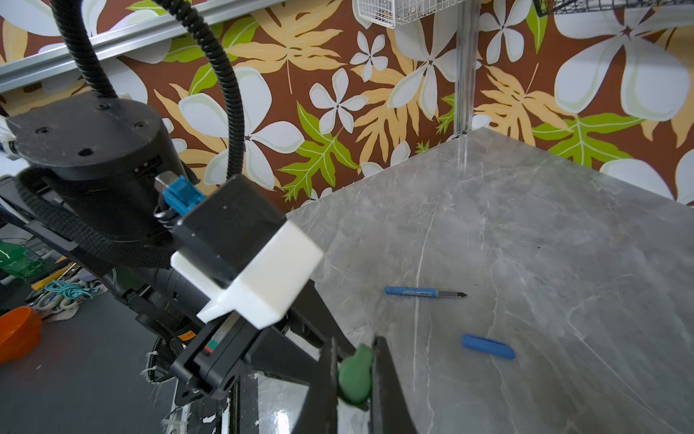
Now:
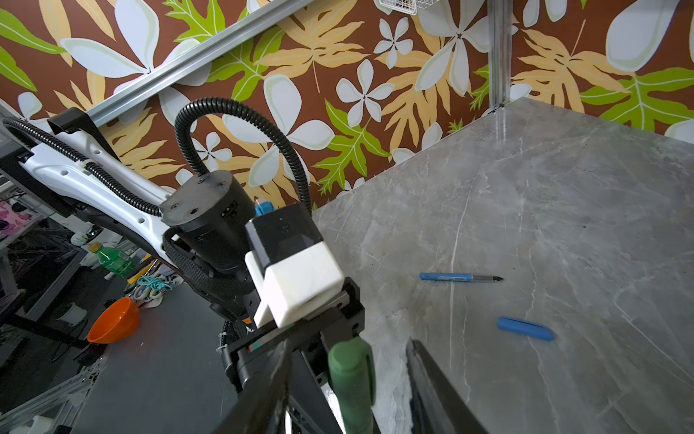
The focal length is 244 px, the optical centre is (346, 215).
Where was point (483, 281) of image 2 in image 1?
[447, 297]
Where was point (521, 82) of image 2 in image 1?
[482, 113]
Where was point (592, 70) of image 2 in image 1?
[543, 109]
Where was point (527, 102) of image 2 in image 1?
[486, 132]
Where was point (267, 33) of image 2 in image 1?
[239, 22]
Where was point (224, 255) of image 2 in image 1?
moved
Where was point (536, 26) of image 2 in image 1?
[498, 64]
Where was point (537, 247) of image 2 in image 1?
[497, 264]
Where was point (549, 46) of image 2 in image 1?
[507, 83]
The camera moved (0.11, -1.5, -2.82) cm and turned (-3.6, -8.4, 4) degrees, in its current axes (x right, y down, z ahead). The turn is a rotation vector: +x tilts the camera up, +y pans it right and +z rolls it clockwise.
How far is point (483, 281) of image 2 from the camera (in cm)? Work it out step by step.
Same point in image 1: (447, 297)
Lens distortion: small
Without the rotation = (447, 297) rotated by (3.6, 8.4, -4) degrees = (495, 277)
Shift in x = 495 − 483 = 12 px
Pixels from centre = 495 − 346 = 149 px
Depth = (focal length × move right − pixels from centre × move ahead) ÷ shift = (244 × 0.11 − 149 × (-2.82)) ÷ 12 = (26.84 − (-420.18)) ÷ 12 = 447.02 ÷ 12 = 37.3 cm
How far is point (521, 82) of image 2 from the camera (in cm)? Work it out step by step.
Same point in image 1: (482, 113)
Lens distortion: small, but non-square pixels can throw off triangulation
Estimated depth ≈ 64.2 cm
